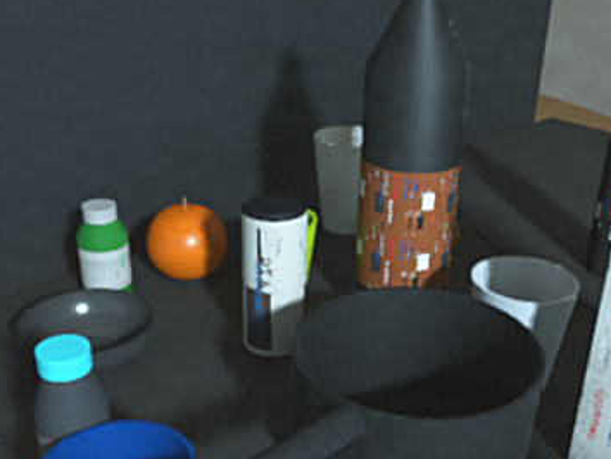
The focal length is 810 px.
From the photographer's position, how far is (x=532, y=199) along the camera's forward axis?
41.51 inches

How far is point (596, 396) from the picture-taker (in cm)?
53.5

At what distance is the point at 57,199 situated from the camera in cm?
84.6

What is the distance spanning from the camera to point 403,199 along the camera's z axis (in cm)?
68.1

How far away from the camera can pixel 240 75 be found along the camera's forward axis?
964 mm

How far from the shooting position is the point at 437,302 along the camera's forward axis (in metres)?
0.61
